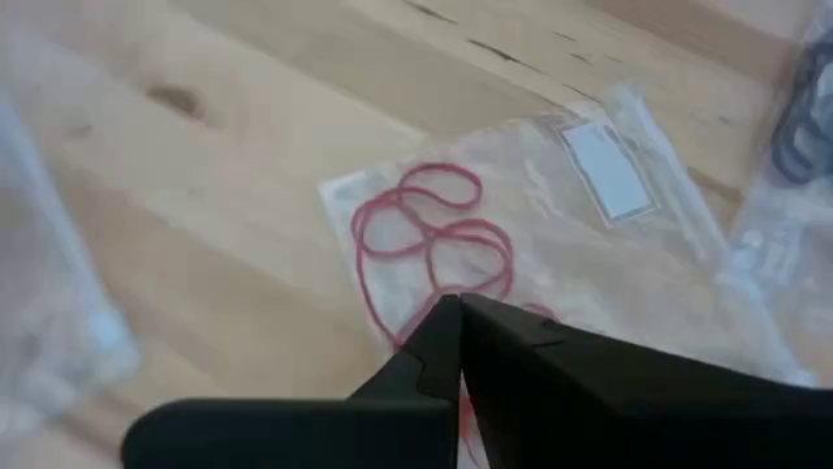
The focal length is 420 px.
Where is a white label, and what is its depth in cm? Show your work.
Location: (605, 167)
Edge pixels: (583, 125), (632, 216)
Span in the image = sqrt((632 - 583)^2 + (216 - 125)^2) = 103 px
Actual span ≈ 4.8 cm
Distance from the camera = focal length * actual span / span in the image = 420 * 4.8 / 103 = 19.6 cm
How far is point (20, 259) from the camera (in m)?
0.184
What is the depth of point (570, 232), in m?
0.188
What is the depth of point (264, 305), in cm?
18.1
